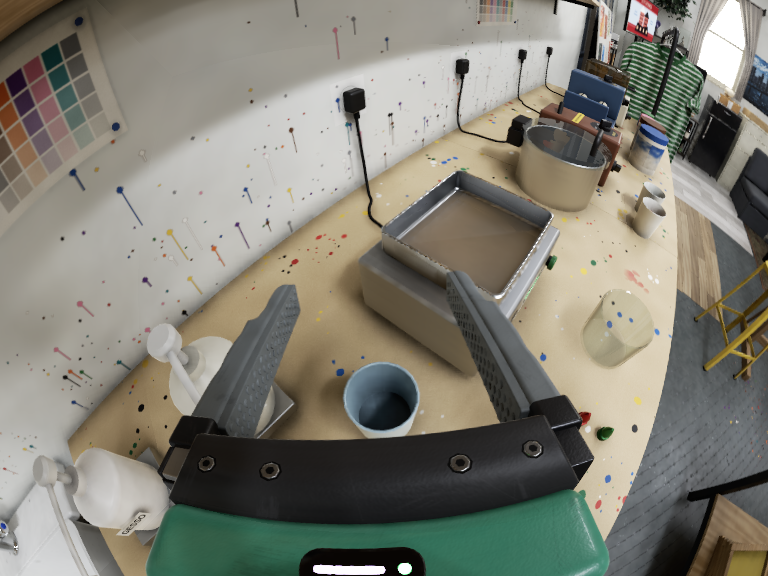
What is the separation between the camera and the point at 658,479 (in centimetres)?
81.8

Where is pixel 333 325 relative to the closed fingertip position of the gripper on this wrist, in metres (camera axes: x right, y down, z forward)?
(-0.062, 0.049, 0.254)

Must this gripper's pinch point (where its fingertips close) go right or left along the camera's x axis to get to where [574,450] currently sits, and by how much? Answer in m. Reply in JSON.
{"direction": "right", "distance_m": 0.053}

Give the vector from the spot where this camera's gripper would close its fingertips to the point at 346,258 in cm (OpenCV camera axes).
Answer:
(-5.3, -4.9, 32.9)

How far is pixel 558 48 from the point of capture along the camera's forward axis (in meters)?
1.108

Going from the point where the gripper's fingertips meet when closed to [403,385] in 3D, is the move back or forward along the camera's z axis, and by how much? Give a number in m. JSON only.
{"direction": "forward", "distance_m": 0.155}

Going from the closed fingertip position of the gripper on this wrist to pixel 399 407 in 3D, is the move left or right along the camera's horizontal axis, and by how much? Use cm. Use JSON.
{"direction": "right", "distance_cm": 2.5}

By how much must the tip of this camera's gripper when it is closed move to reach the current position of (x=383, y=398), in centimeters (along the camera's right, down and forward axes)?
(0.6, 12.9, 18.6)

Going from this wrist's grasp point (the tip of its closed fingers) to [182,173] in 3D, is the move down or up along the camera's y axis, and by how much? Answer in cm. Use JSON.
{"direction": "up", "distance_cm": 14.8}

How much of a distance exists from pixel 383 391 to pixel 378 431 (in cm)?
10.1

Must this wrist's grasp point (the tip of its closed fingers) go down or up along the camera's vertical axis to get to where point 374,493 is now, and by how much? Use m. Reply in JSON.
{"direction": "down", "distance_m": 0.034}

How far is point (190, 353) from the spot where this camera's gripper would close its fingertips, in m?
0.195

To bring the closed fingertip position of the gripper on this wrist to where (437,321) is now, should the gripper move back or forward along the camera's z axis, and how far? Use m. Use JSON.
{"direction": "forward", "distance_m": 0.155}

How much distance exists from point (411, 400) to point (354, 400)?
0.202 feet

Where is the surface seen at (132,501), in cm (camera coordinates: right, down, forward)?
(-26.2, 22.3, 19.5)

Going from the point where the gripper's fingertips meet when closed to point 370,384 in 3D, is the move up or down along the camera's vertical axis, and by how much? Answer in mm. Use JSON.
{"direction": "down", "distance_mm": 104}

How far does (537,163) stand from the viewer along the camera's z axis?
1.713 ft

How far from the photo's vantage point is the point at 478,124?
0.807m

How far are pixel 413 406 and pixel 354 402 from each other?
6.3cm

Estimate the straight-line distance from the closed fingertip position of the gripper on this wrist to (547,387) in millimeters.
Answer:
108
